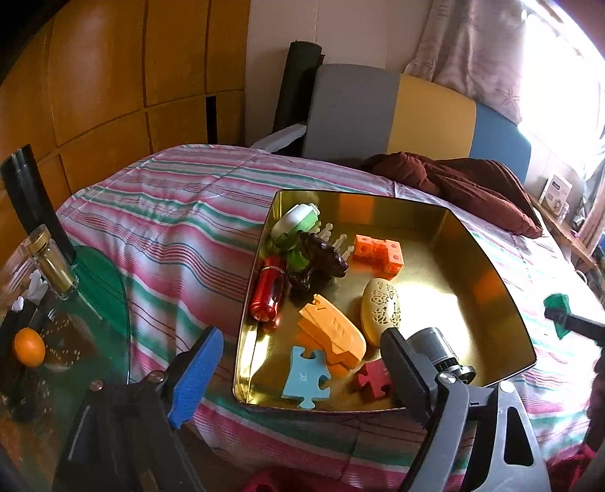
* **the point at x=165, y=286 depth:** 23.4 cm
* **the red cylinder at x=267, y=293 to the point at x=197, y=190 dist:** 30.9 cm
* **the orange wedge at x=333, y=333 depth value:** 17.8 cm
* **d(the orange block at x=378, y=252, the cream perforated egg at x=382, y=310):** 10.3 cm
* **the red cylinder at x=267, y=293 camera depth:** 20.6 cm
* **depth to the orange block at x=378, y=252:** 27.8 cm
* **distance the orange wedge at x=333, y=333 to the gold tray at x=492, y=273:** 21.8 cm
